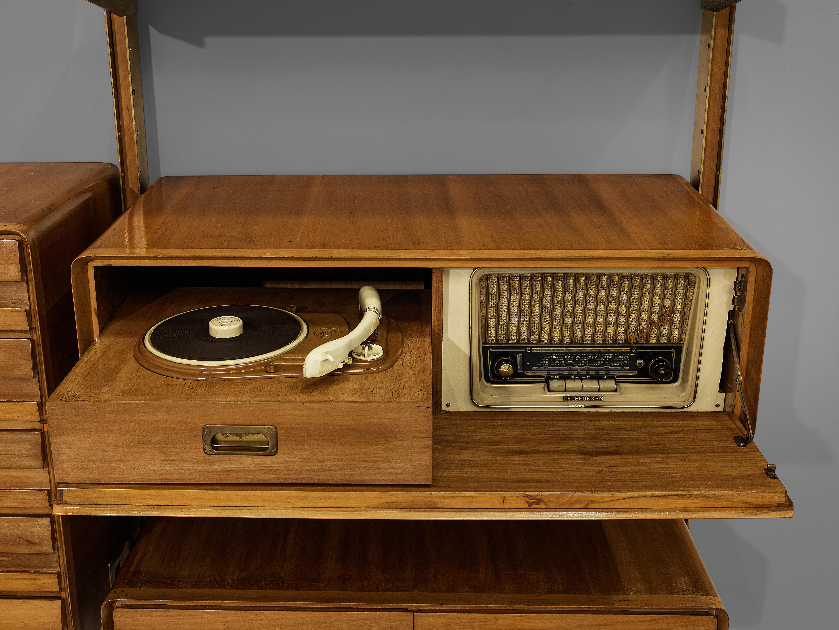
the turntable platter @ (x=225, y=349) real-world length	0.24 metres
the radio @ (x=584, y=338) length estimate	0.43 metres
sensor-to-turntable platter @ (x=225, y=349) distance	1.67 metres
